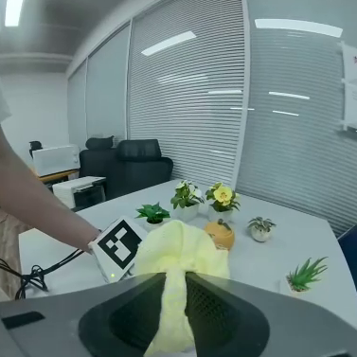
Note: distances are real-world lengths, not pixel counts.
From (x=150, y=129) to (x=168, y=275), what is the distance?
1259 mm

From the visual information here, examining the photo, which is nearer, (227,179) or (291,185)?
(291,185)

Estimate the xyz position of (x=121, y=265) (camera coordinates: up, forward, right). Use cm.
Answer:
(-11.7, 16.4, -7.8)

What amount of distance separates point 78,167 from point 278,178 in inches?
70.84

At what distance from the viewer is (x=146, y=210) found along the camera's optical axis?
0.42m

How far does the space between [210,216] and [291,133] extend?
637mm

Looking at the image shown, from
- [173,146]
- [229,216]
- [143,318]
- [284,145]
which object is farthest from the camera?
[173,146]

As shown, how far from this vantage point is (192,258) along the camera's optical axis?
0.342ft

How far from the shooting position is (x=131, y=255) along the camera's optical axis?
17.8 cm

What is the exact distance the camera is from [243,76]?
0.73 meters

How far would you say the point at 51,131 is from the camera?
2.33 metres

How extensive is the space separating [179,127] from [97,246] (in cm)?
101.4

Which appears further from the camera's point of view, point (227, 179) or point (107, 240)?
point (227, 179)

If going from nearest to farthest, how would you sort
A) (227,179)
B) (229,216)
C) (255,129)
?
(229,216)
(255,129)
(227,179)

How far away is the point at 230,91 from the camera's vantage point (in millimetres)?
796

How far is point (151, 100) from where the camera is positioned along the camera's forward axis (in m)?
1.16

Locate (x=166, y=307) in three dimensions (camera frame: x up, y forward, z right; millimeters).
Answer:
(-95, 80, -9)

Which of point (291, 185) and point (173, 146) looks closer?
point (291, 185)

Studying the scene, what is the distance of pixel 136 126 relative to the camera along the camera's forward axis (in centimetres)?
131.4

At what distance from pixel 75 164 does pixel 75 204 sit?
0.65 metres

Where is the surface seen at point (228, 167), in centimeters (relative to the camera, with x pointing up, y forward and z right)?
(7.7, 89.1, 31.8)

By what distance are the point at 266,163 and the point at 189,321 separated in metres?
0.86

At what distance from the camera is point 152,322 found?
0.221 ft
